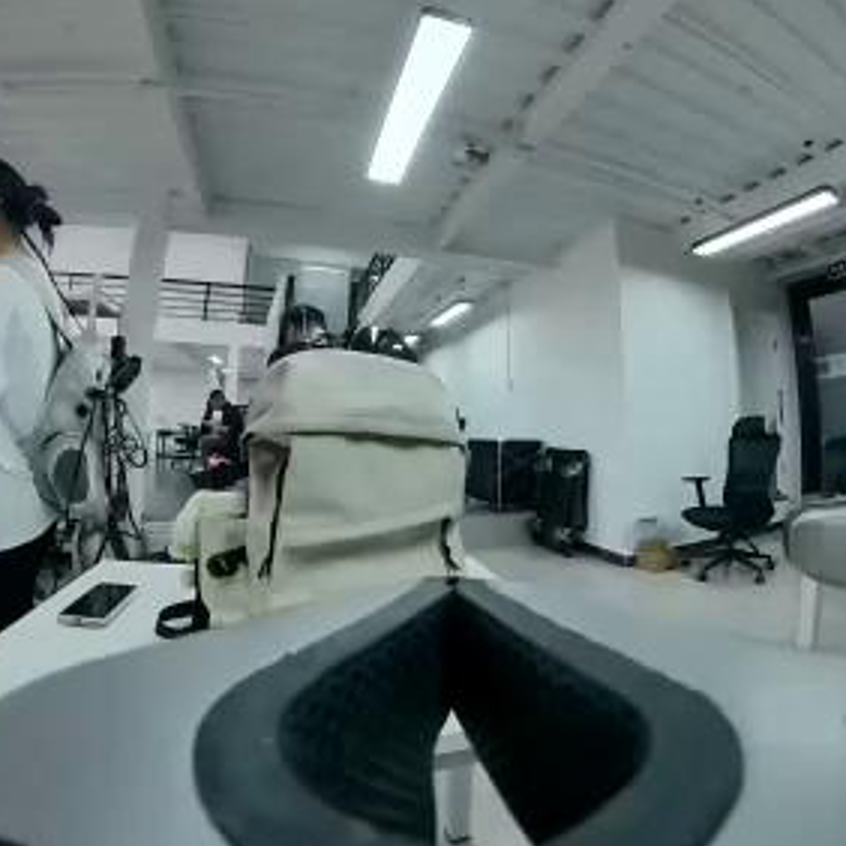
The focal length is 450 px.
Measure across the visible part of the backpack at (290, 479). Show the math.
Actual size: about 37.2 cm
Edge pixels: (192, 498), (463, 447)
Apparent size = sqrt((463 - 192)^2 + (498 - 447)^2) = 276 px
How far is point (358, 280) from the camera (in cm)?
505.4
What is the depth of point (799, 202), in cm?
246.0
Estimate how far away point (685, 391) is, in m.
3.627
